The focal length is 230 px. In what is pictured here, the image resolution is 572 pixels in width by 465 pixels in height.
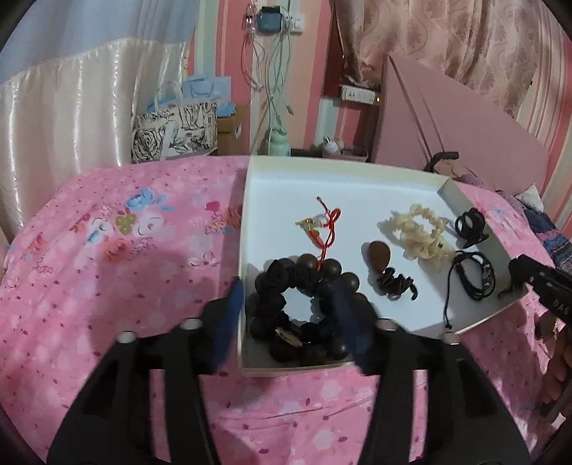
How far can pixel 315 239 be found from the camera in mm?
216

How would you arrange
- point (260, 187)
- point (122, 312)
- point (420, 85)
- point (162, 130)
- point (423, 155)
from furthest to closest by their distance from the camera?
1. point (423, 155)
2. point (420, 85)
3. point (162, 130)
4. point (260, 187)
5. point (122, 312)

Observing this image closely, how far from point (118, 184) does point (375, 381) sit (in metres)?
0.373

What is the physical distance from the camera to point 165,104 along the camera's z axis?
591mm

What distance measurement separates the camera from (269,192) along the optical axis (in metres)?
0.270

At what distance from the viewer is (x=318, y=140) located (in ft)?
3.096

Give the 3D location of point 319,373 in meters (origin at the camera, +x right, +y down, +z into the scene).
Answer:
(0.022, 0.097, 0.132)

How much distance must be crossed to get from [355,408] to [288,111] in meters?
0.948

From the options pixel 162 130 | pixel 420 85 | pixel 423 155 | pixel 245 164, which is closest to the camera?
pixel 245 164

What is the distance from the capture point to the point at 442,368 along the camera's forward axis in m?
0.051

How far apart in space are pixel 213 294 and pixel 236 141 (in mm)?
708

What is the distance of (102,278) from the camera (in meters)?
0.154

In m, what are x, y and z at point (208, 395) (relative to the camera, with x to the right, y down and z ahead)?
(-0.051, 0.106, 0.112)

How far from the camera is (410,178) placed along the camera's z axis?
304 millimetres

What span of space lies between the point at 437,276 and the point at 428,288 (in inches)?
0.99

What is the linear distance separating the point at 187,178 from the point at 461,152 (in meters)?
1.204

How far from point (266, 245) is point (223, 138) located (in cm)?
56.2

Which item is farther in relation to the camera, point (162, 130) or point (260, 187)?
point (162, 130)

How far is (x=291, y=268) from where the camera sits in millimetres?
168

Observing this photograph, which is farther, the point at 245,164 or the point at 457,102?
the point at 457,102

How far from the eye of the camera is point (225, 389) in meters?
0.118

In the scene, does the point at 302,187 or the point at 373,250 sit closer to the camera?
the point at 373,250

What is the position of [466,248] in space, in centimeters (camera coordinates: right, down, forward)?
(23.7, 2.3, 22.6)
